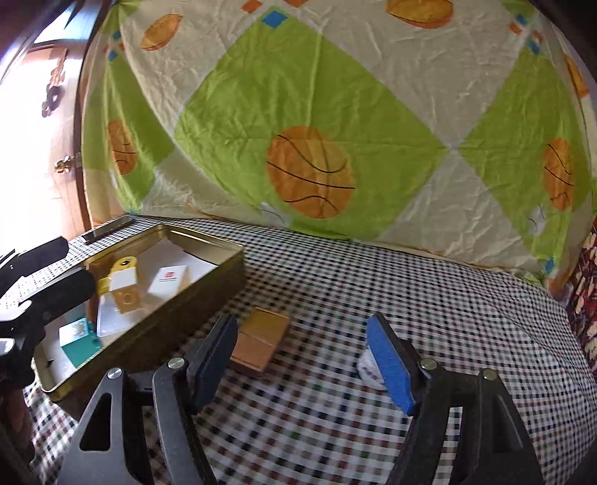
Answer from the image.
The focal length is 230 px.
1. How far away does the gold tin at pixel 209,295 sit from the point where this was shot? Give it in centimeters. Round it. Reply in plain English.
Roughly 23 cm.
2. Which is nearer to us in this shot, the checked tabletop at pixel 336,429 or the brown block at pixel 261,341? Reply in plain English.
The checked tabletop is nearer.
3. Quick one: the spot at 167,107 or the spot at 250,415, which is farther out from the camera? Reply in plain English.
The spot at 167,107 is more distant.
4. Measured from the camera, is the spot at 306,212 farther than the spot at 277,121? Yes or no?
yes
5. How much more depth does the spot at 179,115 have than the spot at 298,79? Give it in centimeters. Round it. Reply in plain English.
About 6 cm further away.
